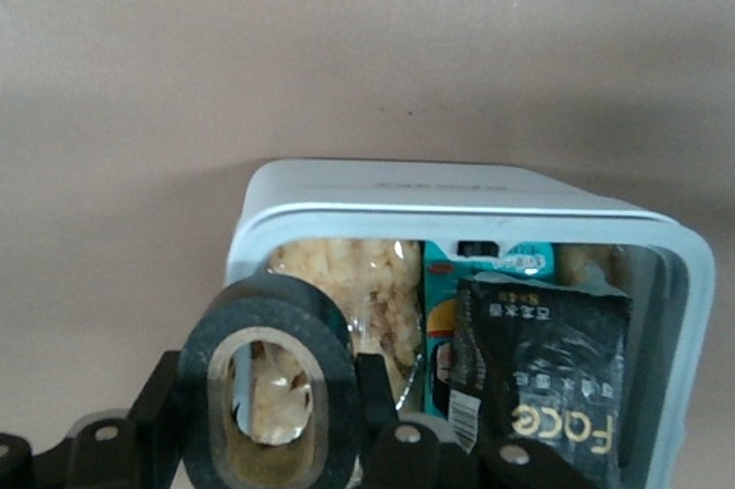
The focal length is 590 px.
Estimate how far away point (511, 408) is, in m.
0.191
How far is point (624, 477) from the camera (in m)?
0.207
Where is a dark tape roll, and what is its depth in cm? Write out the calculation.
Location: (262, 485)
Edge pixels: (180, 407), (359, 391)
Size in pixels = √((359 − 180)² + (407 − 391)²) = 180 px
Actual size ≈ 4.3 cm
Depth = focal length × actual size ÷ size in pixels = 590 × 4.3 ÷ 180 = 14.1 cm
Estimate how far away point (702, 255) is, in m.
0.173
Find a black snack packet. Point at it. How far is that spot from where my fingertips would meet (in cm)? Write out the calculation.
Where the fingertips would meet: pixel (271, 410), depth ≈ 16.4 cm
Black snack packet: pixel (540, 347), depth ≈ 19.1 cm
Forward = object depth − fingertip depth = 19.1 − 16.4 = 2.7 cm
Right of the fingertips ≈ 8.5 cm
Down from the fingertips ≈ -1.0 cm
Straight-line distance = √(forward² + right² + down²) = √(2.7² + 8.5² + (-1.0)²) = 9.0 cm
